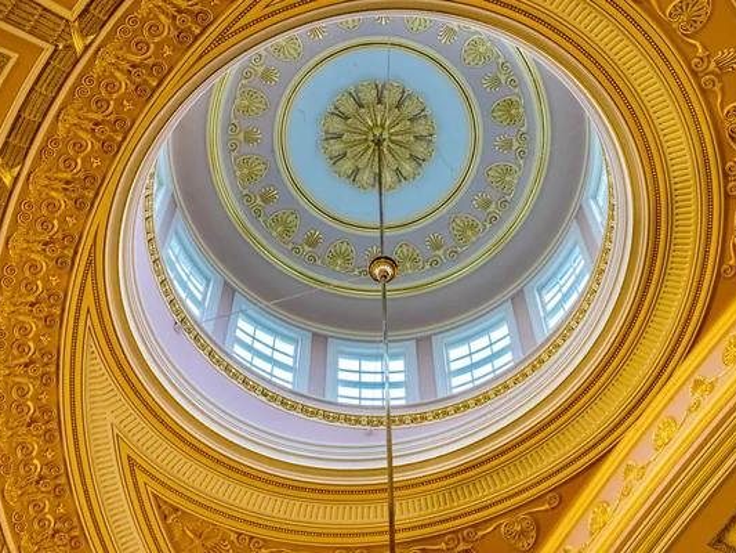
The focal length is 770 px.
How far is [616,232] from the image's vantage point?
864 cm

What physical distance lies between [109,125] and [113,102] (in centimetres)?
21

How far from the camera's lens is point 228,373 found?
10.3 metres

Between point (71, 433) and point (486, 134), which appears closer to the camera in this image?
point (71, 433)

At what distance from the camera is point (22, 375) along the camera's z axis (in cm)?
719

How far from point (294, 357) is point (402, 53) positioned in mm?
5231

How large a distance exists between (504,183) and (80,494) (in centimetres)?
863

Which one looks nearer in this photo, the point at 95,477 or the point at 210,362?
the point at 95,477

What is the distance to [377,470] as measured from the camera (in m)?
8.82

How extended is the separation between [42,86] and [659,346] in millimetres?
6145

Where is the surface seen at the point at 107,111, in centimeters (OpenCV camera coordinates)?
(-221, -140, 651)

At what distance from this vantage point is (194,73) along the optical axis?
668cm

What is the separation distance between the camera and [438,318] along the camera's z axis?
13353mm

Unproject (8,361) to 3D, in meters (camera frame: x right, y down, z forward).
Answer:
(-3.32, 0.79, 7.09)

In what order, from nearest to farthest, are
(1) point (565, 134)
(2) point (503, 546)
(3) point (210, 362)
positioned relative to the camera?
(2) point (503, 546)
(3) point (210, 362)
(1) point (565, 134)

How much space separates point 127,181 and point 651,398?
553cm

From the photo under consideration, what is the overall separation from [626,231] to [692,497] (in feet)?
9.06

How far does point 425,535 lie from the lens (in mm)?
8318

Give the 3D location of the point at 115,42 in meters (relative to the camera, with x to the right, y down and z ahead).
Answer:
(-2.03, -1.88, 6.15)

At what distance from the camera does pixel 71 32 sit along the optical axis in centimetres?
591

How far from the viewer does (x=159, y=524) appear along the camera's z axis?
8077mm

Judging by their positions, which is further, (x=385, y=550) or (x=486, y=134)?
(x=486, y=134)

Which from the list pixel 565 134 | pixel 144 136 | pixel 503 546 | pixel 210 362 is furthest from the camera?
pixel 565 134
